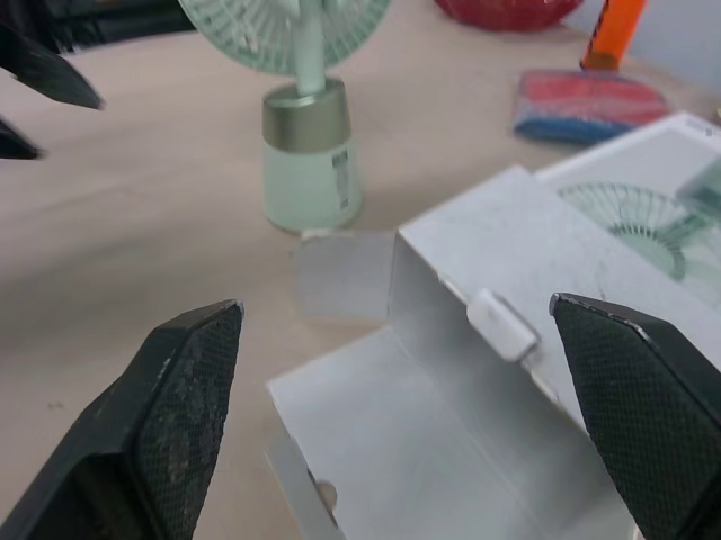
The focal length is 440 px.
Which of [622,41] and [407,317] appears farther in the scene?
[622,41]

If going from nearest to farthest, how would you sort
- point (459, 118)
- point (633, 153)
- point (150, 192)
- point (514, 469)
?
1. point (514, 469)
2. point (633, 153)
3. point (150, 192)
4. point (459, 118)

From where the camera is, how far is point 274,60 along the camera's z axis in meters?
0.28

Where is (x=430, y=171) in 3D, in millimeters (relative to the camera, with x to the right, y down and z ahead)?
(61, -87, 387)

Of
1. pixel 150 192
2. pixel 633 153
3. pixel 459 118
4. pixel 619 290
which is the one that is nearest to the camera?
pixel 619 290

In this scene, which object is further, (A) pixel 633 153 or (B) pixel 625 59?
(B) pixel 625 59

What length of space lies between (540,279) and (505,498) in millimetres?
108

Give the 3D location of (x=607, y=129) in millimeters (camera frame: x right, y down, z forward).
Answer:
(222, -127, 394)

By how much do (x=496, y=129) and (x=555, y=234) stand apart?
0.858ft

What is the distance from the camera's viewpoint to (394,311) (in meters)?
0.28

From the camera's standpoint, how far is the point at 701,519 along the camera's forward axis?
6.1 cm

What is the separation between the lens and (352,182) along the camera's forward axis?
0.32m

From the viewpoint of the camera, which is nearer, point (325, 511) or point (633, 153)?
point (325, 511)

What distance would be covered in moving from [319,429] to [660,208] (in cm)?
21.8

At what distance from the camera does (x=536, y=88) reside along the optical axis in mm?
433

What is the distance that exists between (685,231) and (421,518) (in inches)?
7.63

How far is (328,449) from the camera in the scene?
228mm

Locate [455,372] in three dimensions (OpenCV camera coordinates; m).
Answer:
(0.055, 0.059, 0.257)

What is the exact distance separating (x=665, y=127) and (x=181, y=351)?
34.1 cm

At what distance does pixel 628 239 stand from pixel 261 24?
0.23 m

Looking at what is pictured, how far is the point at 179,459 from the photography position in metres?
0.07

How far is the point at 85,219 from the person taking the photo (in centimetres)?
34.2

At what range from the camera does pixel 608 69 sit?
1.682 feet
